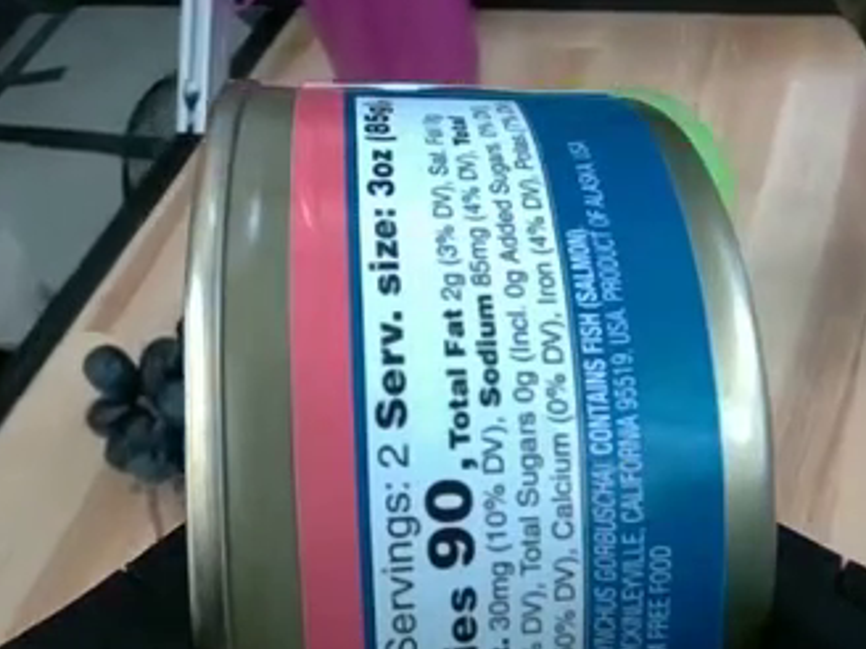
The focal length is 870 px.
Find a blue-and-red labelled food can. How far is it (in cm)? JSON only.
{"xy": [481, 441], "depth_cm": 6.1}
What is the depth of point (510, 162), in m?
0.072
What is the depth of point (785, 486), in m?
0.267
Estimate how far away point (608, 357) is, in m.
0.064
